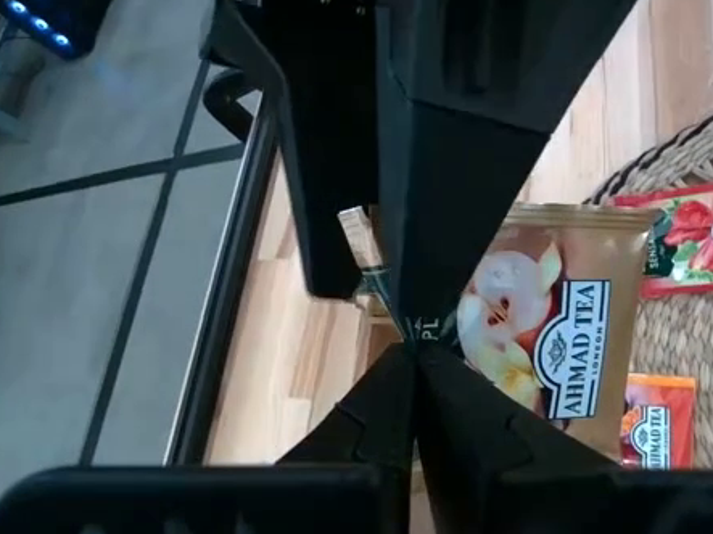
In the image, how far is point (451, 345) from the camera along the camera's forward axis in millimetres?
116

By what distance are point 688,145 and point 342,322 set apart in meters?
0.258

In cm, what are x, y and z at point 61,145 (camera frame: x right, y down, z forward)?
(-157.8, -65.1, 282.8)

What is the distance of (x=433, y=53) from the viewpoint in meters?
0.077

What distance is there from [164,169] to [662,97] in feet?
7.010

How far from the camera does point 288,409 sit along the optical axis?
0.398m

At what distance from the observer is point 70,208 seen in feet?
8.211

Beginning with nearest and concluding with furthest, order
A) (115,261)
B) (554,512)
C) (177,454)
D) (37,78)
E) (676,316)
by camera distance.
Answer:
(554,512)
(676,316)
(177,454)
(115,261)
(37,78)

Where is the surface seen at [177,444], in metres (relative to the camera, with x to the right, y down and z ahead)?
(-0.144, 0.143, 0.419)

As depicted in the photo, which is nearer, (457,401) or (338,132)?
(457,401)

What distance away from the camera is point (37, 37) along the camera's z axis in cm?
305.8

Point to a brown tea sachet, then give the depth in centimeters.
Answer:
(557,330), 12.6 centimeters

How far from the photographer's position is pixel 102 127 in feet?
8.734

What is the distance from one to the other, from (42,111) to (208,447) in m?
3.397

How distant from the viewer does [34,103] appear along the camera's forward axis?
10.609 feet

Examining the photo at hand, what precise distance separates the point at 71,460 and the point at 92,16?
2.607 meters

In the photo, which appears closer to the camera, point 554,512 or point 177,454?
point 554,512

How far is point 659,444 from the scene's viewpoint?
0.257m
